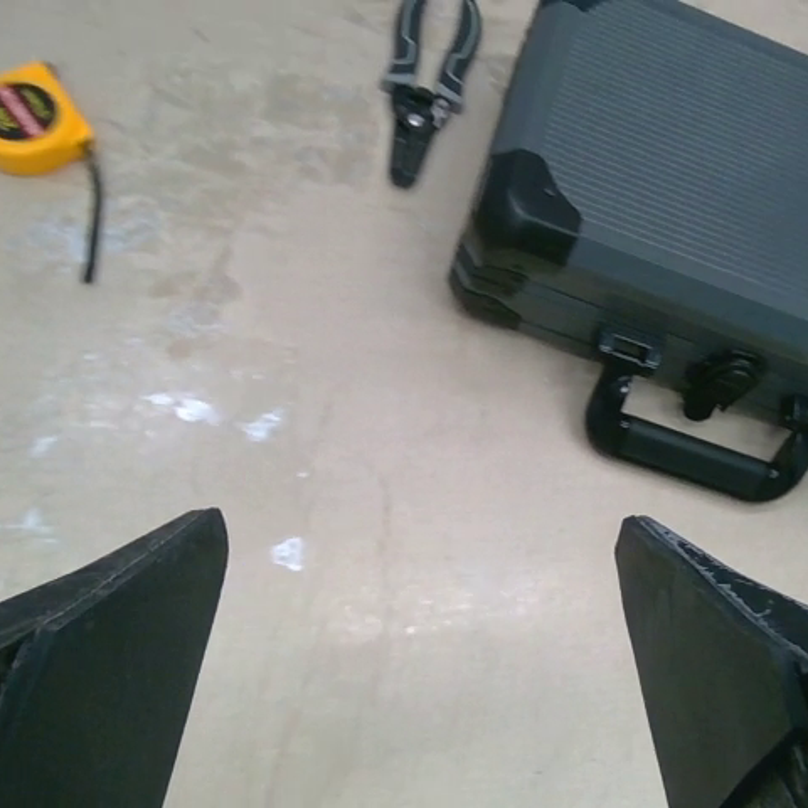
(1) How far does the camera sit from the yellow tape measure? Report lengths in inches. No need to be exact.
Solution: 16
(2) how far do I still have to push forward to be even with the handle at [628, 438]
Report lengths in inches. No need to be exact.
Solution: 7
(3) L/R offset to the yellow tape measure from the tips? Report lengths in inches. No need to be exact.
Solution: 9 to the left
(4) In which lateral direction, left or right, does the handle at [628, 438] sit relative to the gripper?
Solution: right
